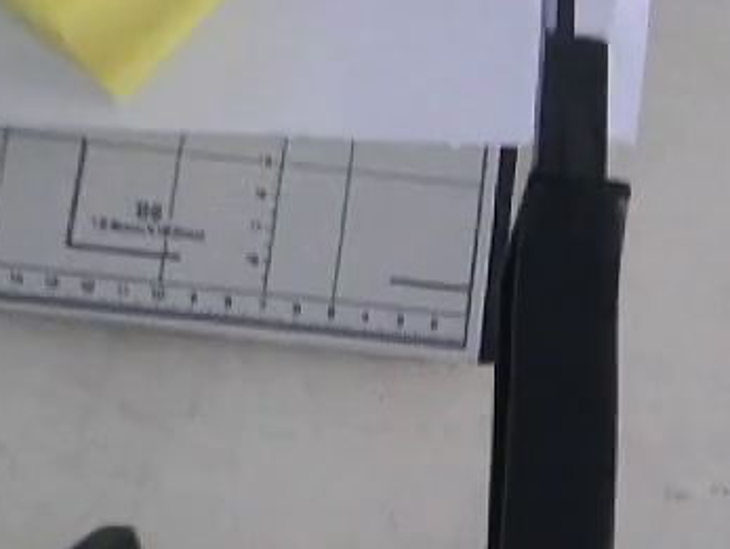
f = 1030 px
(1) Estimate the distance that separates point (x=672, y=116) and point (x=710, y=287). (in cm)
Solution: 5.9
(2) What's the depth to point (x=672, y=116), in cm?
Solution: 34.3
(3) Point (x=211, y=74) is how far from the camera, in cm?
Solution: 31.7
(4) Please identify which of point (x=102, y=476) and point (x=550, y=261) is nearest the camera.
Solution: point (x=550, y=261)
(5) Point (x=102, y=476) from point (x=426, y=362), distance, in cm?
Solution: 10.8
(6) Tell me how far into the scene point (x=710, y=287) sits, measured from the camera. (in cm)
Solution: 33.2
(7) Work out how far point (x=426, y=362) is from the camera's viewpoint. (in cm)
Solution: 33.4
